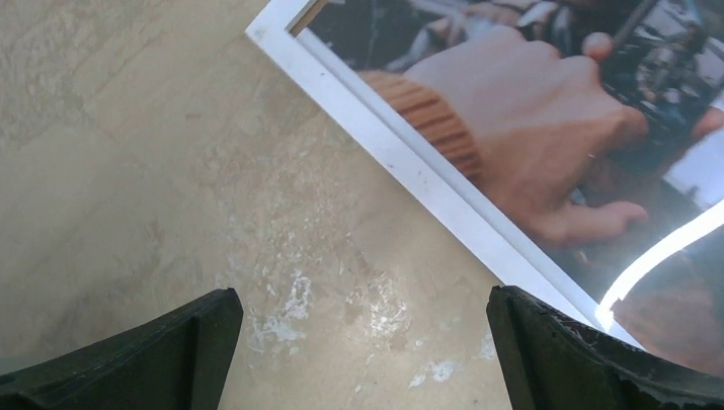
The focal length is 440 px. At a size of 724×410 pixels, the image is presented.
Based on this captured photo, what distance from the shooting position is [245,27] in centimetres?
32.0

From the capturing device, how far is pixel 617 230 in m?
0.266

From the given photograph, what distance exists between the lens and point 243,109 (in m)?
0.319

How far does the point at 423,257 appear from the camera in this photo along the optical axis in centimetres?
29.4

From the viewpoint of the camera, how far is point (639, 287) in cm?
26.2

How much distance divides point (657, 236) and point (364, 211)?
18.9 centimetres

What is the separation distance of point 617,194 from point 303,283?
8.54 inches

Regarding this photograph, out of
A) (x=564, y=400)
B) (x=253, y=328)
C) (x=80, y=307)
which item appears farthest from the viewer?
(x=80, y=307)

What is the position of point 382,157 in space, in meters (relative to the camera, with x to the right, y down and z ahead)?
(0.014, -0.031, 0.291)

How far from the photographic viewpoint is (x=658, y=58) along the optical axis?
26.3cm

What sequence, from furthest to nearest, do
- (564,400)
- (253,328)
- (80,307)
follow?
(80,307), (253,328), (564,400)

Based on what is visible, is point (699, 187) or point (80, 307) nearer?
point (699, 187)

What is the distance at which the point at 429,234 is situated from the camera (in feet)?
0.963

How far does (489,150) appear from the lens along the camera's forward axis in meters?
0.285

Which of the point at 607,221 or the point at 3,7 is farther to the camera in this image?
the point at 3,7

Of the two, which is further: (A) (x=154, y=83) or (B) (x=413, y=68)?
(A) (x=154, y=83)

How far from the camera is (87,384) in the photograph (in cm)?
7.5

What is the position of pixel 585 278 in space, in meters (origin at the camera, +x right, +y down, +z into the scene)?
(0.145, 0.048, 0.271)

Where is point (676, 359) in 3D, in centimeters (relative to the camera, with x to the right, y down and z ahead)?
(19.9, 9.8, 25.6)

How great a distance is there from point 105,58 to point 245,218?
162 millimetres

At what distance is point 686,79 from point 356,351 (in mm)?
277
